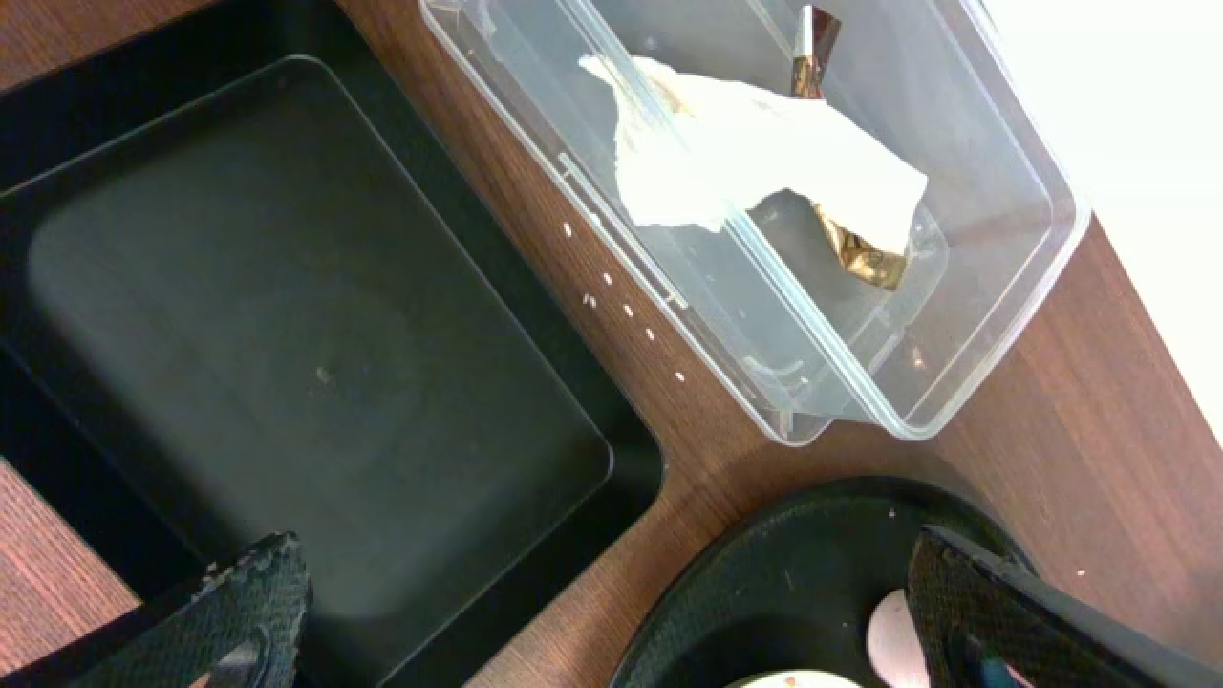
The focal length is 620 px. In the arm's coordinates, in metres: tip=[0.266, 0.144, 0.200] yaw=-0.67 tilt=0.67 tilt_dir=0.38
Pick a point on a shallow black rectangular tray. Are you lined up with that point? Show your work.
Shallow black rectangular tray: pixel (299, 364)
Spot straight below the gripper: (445, 462)
Gap right in the picture ~ -0.065 m
Gap up in the picture ~ 0.044 m
Picture right, in the arm's axes = (cos(yaw), sin(yaw)) = (cos(-0.67), sin(-0.67)) = (0.784, -0.621)
Picture up, in the arm's axes = (-sin(yaw), cos(yaw)) = (0.621, 0.784)
Move = gap right * picture right + gap up * picture up = -0.065 * (0.784, -0.621) + 0.044 * (0.621, 0.784) = (-0.024, 0.075) m
New position = tip + move = (0.266, 0.144) + (-0.024, 0.075) = (0.242, 0.219) m
Length of the move = sqrt((-0.024)**2 + 0.075**2) = 0.079 m
Lined up (within 0.02 m)? 0.079 >= 0.02, so no
